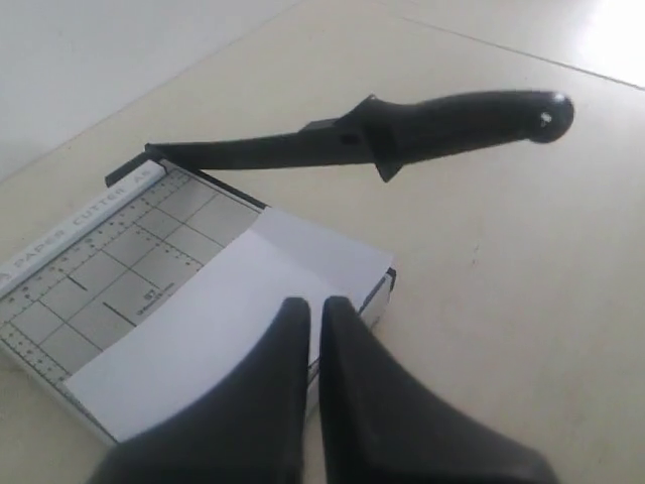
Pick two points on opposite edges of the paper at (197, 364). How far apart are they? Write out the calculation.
Actual size: about 18.5 cm
Endpoints: (114, 436), (344, 238)
Apparent size = sqrt((344 - 114)^2 + (436 - 238)^2) = 303 px
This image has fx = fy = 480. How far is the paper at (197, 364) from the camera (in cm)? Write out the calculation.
Depth = focal length * actual size / apparent size = 480 * 18.5 / 303 = 29.3 cm
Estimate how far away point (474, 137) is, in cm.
22.3
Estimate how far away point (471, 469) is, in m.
0.051
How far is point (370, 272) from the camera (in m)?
0.328
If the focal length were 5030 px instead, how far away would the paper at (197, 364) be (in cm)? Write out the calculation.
Depth = focal length * actual size / apparent size = 5030 * 18.5 / 303 = 307.1 cm
